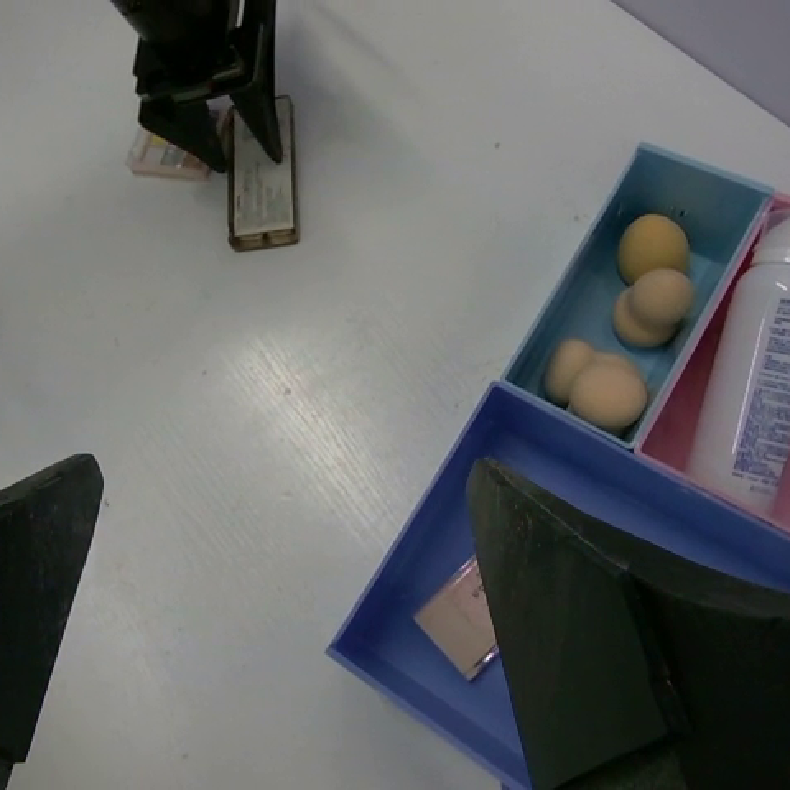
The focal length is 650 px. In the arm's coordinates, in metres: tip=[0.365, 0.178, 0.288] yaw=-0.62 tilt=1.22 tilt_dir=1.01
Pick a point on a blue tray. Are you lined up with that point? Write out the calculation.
Blue tray: pixel (423, 568)
Spot straight below the gripper: (378, 566)
Offset right in the image ≈ 0.028 m
Offset up in the image ≈ -0.002 m
Image right, in the arm's axes = (cos(yaw), sin(yaw)) = (cos(-0.62), sin(-0.62)) = (0.814, -0.581)
Image up, in the arm's axes = (-sin(yaw), cos(yaw)) = (0.581, 0.814)
Move = offset right × image right + offset up × image up = 0.028 × (0.814, -0.581) + (-0.002) × (0.581, 0.814) = (0.022, -0.018) m
New position = tip + move = (0.365, 0.178) + (0.022, -0.018) = (0.387, 0.160) m
Length of the move = √(0.022² + (-0.018)²) = 0.028 m
Lined up (within 0.02 m)? 0.028 ≥ 0.02, so no
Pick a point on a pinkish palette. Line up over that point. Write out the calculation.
Pinkish palette: pixel (456, 622)
Spot straight below the gripper: (378, 566)
Offset right in the image ≈ 0.045 m
Offset up in the image ≈ -0.033 m
Image right, in the arm's axes = (cos(yaw), sin(yaw)) = (cos(-0.62), sin(-0.62)) = (0.814, -0.581)
Image up, in the arm's axes = (-sin(yaw), cos(yaw)) = (0.581, 0.814)
Move = offset right × image right + offset up × image up = 0.045 × (0.814, -0.581) + (-0.033) × (0.581, 0.814) = (0.017, -0.053) m
New position = tip + move = (0.365, 0.178) + (0.017, -0.053) = (0.382, 0.125) m
Length of the move = √(0.017² + (-0.053)²) = 0.056 m
Lined up before the move (within 0.02 m)? 0.056 ≥ 0.02, so no
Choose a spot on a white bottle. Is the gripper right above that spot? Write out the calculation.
White bottle: pixel (769, 379)
Spot straight below the gripper: (378, 566)
Offset right in the image ≈ 0.205 m
Offset up in the image ≈ 0.081 m
Image right, in the arm's axes = (cos(yaw), sin(yaw)) = (cos(-0.62), sin(-0.62)) = (0.814, -0.581)
Image up, in the arm's axes = (-sin(yaw), cos(yaw)) = (0.581, 0.814)
Move = offset right × image right + offset up × image up = 0.205 × (0.814, -0.581) + 0.081 × (0.581, 0.814) = (0.214, -0.053) m
New position = tip + move = (0.365, 0.178) + (0.214, -0.053) = (0.579, 0.125) m
Length of the move = √(0.214² + (-0.053)²) = 0.220 m
Lined up (within 0.02 m)? 0.220 ≥ 0.02, so no
